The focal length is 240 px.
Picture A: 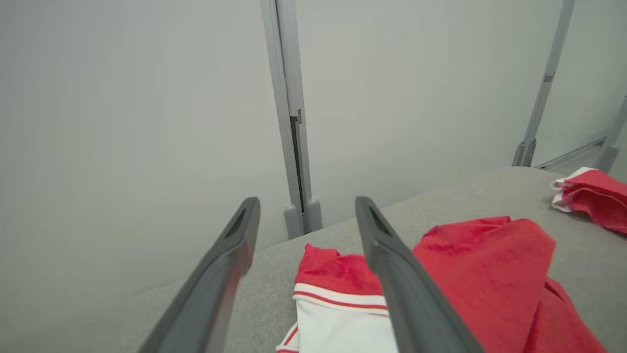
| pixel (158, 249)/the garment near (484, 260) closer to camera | The garment near (484, 260) |
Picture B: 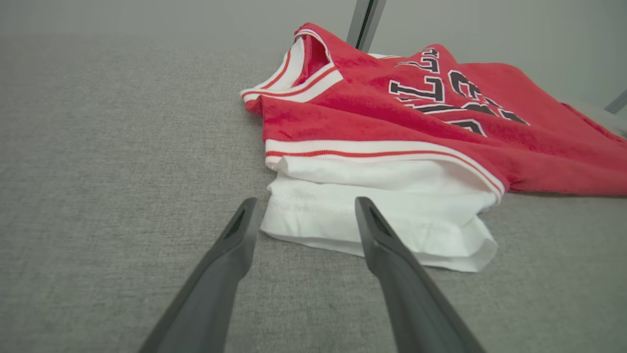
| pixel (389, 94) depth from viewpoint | 8.4in |
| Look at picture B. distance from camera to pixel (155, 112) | 6.4in |
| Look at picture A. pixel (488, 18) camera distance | 27.4in |
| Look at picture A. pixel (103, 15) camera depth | 15.0in |
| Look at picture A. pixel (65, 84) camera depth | 15.5in |
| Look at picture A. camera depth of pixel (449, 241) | 10.1in |
